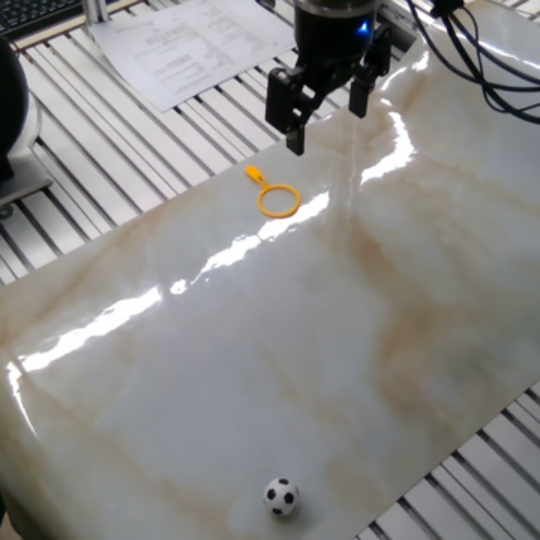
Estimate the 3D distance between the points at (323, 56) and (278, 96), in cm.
5.6
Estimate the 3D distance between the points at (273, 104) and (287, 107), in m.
0.022
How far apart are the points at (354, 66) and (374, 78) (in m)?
0.054
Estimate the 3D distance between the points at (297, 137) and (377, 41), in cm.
12.4
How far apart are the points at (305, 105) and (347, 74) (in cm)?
5.6
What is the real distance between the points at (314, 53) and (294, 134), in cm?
9.2
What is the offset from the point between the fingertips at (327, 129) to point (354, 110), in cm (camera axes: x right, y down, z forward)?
3.0, -2.5, 1.6
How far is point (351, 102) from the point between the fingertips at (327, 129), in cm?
4.4
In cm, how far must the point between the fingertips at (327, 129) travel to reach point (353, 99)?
4.5
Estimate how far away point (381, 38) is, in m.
0.691
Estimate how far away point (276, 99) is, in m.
0.657
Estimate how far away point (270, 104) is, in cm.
66.9
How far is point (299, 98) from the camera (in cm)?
68.0
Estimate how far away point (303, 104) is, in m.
0.677
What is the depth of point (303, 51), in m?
0.642
